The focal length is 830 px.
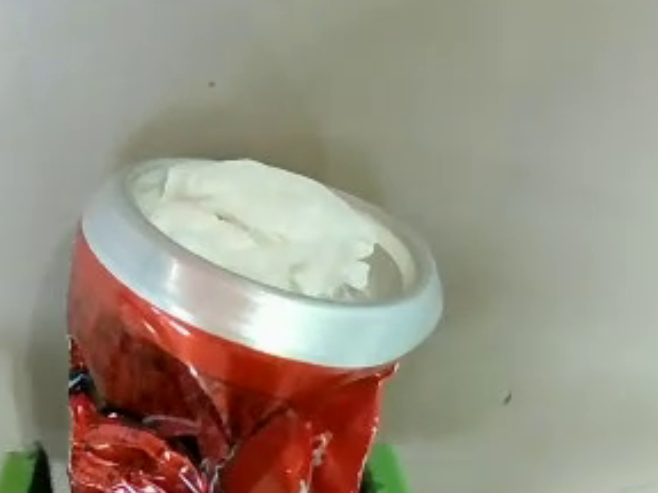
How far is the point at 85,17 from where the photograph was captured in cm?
11.8

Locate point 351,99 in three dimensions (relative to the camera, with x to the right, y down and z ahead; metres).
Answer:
(0.004, -0.023, 0.132)

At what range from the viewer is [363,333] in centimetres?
10.7

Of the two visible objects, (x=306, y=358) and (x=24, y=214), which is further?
(x=24, y=214)

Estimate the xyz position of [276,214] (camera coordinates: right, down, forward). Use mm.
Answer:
(-7, -4, 114)

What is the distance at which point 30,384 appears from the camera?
14.7 cm

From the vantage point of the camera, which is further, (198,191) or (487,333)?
(487,333)

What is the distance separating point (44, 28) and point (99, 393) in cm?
5.5

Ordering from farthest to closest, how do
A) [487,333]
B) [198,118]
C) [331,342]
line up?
[487,333] → [198,118] → [331,342]

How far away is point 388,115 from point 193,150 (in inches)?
1.26

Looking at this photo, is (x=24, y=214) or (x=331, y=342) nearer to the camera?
(x=331, y=342)

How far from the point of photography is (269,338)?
103 mm

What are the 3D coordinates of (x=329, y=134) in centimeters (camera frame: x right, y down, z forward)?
(0.0, -1.8, 13.4)

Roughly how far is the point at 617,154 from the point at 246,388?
8.3 centimetres

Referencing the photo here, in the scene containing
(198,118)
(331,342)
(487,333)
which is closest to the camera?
(331,342)

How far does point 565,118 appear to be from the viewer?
0.14 m

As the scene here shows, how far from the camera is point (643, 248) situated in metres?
0.16

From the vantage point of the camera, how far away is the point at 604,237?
154mm

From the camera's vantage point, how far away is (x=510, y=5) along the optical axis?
0.13 meters

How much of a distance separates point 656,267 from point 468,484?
6.3 cm

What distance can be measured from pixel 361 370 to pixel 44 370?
6.7 centimetres

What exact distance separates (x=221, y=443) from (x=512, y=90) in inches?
2.93

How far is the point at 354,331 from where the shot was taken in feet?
0.35
